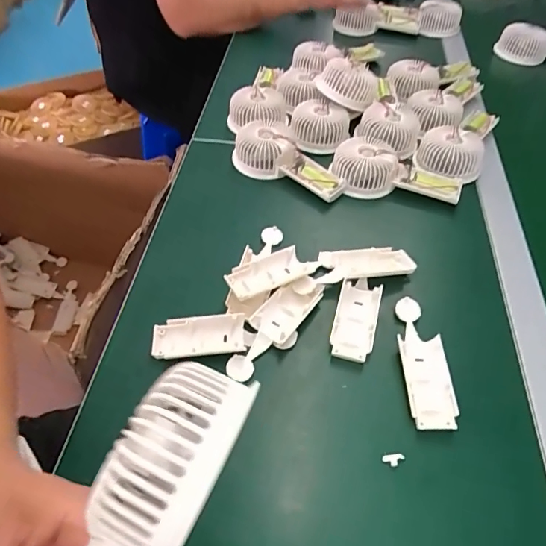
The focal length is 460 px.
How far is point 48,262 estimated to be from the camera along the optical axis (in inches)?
44.77

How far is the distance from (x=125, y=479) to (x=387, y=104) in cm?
59.7

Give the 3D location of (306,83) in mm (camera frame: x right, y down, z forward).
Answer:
(49, -278, 669)

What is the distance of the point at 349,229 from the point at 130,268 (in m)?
0.295

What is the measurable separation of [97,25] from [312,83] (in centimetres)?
81.8

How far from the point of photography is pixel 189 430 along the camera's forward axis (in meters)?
0.193

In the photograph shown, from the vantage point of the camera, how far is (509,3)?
38.91 inches

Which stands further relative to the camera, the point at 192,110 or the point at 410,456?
the point at 192,110

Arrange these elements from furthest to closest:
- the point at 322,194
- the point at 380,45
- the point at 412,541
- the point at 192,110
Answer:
the point at 192,110 > the point at 380,45 > the point at 322,194 > the point at 412,541

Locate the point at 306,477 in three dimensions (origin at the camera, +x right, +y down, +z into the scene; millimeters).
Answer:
(28, 174, 391)

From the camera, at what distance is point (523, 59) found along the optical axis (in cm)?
79.1

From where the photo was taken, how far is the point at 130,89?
1179 millimetres

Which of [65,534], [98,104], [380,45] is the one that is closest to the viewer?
[65,534]

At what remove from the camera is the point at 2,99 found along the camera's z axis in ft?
5.670

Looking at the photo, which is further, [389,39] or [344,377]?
[389,39]

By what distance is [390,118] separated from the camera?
2.057 feet

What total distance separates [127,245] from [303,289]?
0.281 meters

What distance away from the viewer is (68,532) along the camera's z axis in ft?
0.714

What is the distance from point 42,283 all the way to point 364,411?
0.927 meters

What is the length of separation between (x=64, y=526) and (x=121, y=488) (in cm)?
6.1

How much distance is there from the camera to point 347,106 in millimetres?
635

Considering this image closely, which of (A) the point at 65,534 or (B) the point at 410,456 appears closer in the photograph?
(A) the point at 65,534

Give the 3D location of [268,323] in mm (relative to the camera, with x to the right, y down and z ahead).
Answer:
(-4, 49, 447)
